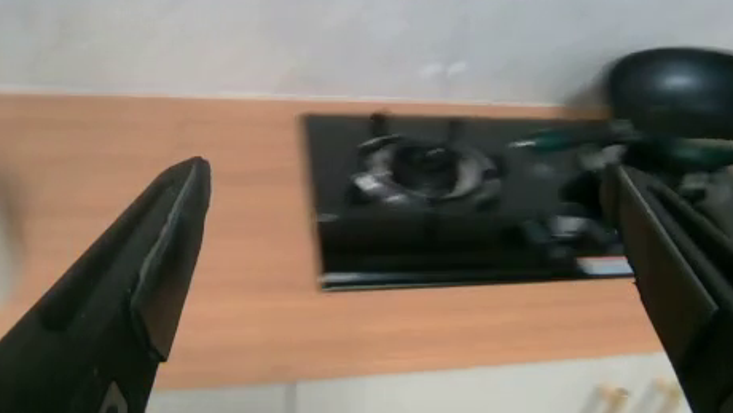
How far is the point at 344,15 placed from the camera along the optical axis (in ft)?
2.681

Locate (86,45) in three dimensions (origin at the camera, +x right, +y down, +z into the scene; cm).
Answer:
(-42.5, -24.6, 77.6)

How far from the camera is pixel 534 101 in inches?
38.98

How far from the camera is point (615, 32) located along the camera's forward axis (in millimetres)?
922

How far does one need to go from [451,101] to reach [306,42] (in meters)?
0.292

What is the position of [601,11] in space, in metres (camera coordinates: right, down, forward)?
(0.416, -0.344, 0.892)

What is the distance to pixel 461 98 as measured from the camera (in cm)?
95.7

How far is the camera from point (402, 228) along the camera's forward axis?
0.614 meters

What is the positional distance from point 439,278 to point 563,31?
0.581 meters

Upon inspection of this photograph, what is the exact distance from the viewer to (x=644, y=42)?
0.936m

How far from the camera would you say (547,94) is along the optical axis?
0.987m

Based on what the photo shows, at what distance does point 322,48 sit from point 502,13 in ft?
1.025

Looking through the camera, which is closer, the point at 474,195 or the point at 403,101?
the point at 474,195

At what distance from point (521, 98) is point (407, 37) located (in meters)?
0.270

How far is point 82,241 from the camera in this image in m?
0.552

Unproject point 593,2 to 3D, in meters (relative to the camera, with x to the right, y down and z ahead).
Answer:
(0.396, -0.356, 0.879)

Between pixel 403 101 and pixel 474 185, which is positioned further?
pixel 403 101

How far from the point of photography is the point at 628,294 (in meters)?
0.584

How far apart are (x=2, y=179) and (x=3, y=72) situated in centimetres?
27.0
